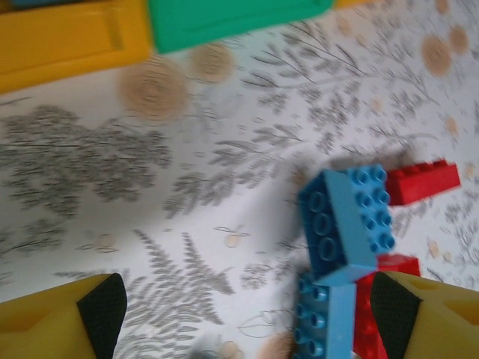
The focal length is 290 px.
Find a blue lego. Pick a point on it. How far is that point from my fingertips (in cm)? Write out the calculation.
Where the fingertips would meet: pixel (247, 286), depth ≈ 9.4 cm
Blue lego: pixel (325, 308), depth ≈ 17.4 cm
Ahead = object depth - fingertip depth = 17.4 - 9.4 = 8.0 cm
Right of the fingertips ≈ 4.8 cm
Down from the fingertips ≈ 4.3 cm
Straight-line distance = √(ahead² + right² + down²) = √(8.0² + 4.8² + 4.3²) = 10.3 cm
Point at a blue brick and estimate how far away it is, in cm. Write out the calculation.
Location: (368, 179)
Opposite edges: (362, 167), (392, 248)
Span in the image = √((392 - 362)² + (248 - 167)²) = 86 px
True span ≈ 6.1 cm
Distance = focal length × true span / span in the image = 290 × 6.1 / 86 = 20.6 cm
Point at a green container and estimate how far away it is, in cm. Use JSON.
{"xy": [183, 24], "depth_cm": 14.3}
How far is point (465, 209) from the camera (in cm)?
27.1
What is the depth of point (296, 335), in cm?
18.9
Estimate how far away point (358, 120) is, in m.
0.23
